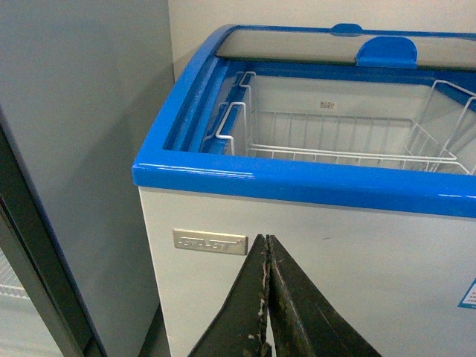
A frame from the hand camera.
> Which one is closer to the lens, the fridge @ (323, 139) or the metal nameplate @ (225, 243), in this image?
The metal nameplate is closer to the camera.
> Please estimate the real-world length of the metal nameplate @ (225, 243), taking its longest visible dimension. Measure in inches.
2.9 in, roughly.
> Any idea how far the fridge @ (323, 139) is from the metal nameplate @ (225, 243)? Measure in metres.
About 0.567 m, straight-line.
